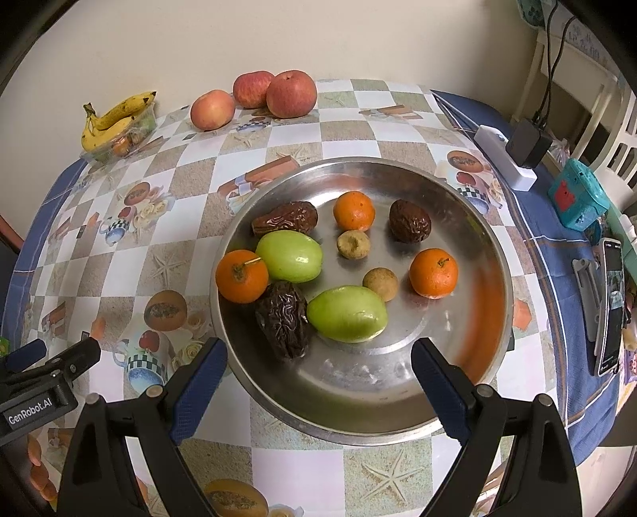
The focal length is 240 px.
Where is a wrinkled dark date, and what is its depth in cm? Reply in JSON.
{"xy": [285, 320], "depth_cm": 15.6}
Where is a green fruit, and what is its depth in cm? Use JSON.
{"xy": [347, 314], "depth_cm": 14.9}
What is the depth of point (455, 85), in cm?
34.5
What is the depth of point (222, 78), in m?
0.35
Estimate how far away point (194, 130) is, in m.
0.33
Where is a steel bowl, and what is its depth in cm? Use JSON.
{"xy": [470, 223], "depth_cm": 18.3}
